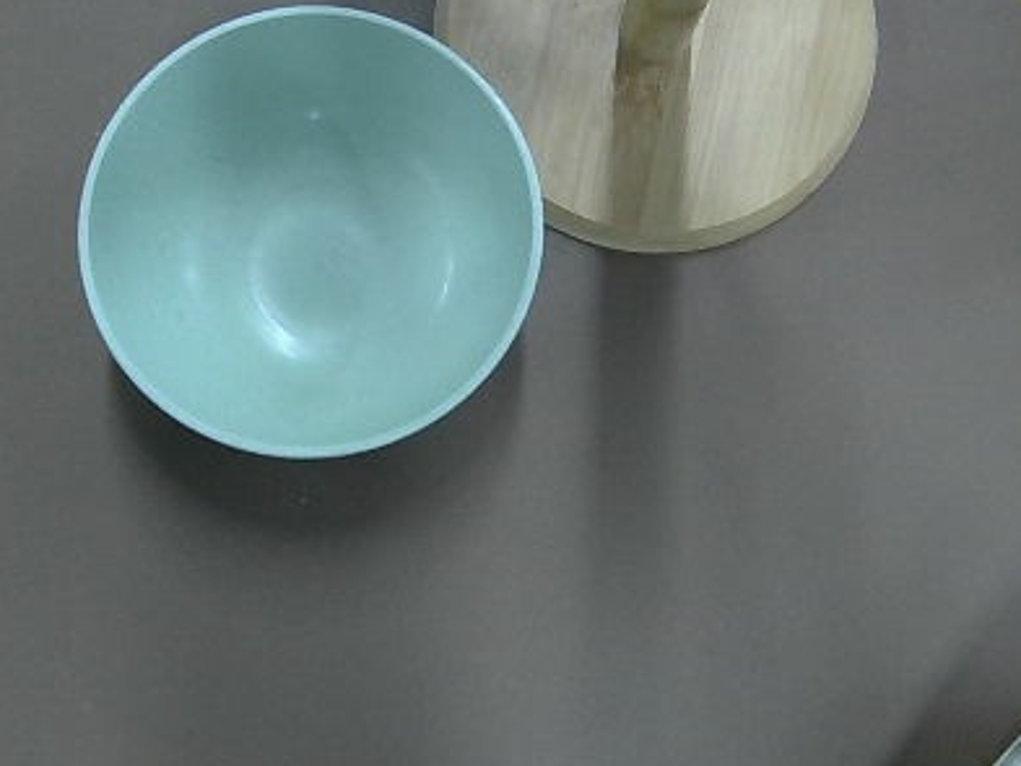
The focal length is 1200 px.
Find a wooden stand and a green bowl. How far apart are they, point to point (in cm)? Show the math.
Wooden stand: pixel (663, 6), depth ≈ 35.5 cm
Green bowl: pixel (310, 229), depth ≈ 39.3 cm
Gap in the image plane ≈ 12.7 cm
Depth gap = 39.3 - 35.5 = 3.8 cm
Total distance = √(gap in the image plane² + depth gap²) = √(12.7² + 3.8²) = 13.3 cm
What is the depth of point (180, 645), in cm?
38.2
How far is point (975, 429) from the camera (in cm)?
39.1
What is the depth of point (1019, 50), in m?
0.411
